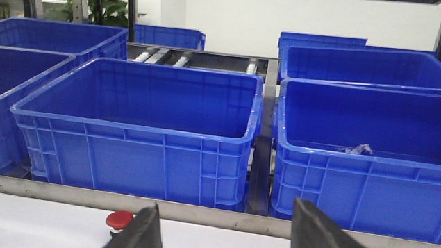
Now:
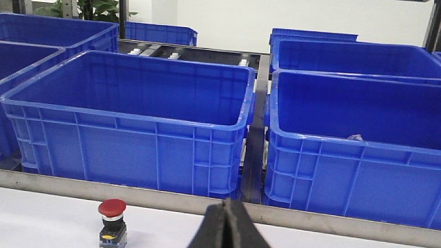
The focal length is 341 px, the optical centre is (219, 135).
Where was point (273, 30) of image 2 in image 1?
[282, 33]
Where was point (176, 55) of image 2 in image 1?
[185, 59]
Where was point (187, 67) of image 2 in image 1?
[196, 75]
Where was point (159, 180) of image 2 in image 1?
[166, 190]
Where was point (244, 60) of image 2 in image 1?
[252, 65]
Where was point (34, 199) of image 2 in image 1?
[43, 206]
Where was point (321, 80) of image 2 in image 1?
[330, 89]
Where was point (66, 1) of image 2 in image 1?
[76, 3]
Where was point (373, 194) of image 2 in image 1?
[381, 209]
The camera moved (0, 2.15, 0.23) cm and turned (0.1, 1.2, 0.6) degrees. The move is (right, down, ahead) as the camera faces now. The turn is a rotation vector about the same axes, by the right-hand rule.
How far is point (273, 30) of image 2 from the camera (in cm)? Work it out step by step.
Same point in image 1: (282, 33)
Lens distortion: small
Corrected for the turn = (282, 33) rotated by (-0.1, -1.2, -0.6) degrees = (274, 33)
Shift in y = 33 - 30 = 3 px, too small to triangulate
Depth ≈ 176.3 cm
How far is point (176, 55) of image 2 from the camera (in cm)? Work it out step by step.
Same point in image 1: (185, 59)
Lens distortion: small
Corrected for the turn = (185, 59) rotated by (-0.1, -1.2, -0.6) degrees = (177, 60)
Shift in y = 60 - 55 = 5 px, too small to triangulate
Depth ≈ 144.5 cm
